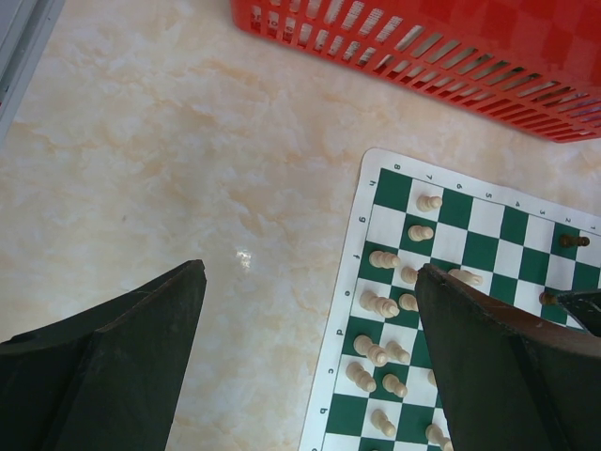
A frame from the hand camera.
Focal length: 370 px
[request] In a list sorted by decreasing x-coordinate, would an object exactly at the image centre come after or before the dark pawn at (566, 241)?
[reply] after
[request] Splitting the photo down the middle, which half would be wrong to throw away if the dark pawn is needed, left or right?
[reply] right
